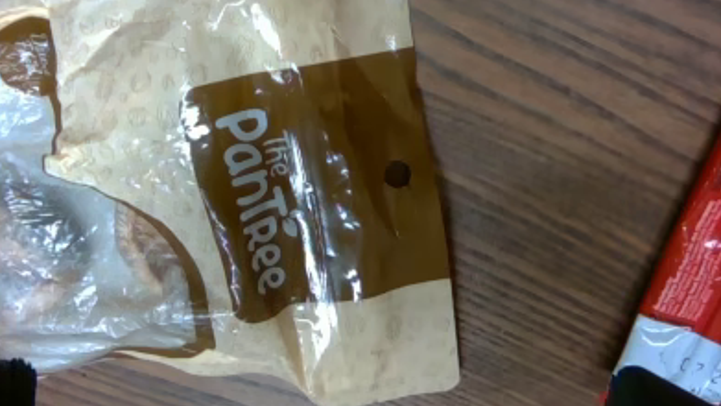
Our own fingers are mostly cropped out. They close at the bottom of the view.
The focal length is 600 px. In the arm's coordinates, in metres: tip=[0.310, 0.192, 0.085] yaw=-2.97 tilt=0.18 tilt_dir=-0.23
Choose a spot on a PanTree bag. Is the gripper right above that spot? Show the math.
PanTree bag: pixel (236, 196)
Where the gripper would land: (369, 204)
Gap right in the picture: about -0.035 m
Gap up in the picture: about 0.004 m
Picture right, in the arm's axes = (cos(yaw), sin(yaw)) = (cos(-2.97), sin(-2.97)) = (-0.985, -0.171)
Picture up, in the arm's axes = (-sin(yaw), cos(yaw)) = (0.171, -0.985)
Move = gap right * picture right + gap up * picture up = -0.035 * (-0.985, -0.171) + 0.004 * (0.171, -0.985) = (0.035, 0.002) m
Goal = tip + move = (0.310, 0.192) + (0.035, 0.002) = (0.345, 0.194) m
Distance to move = sqrt(0.035^2 + 0.002^2) = 0.035 m
Lined up (within 0.02 m)? 0.035 >= 0.02, so no
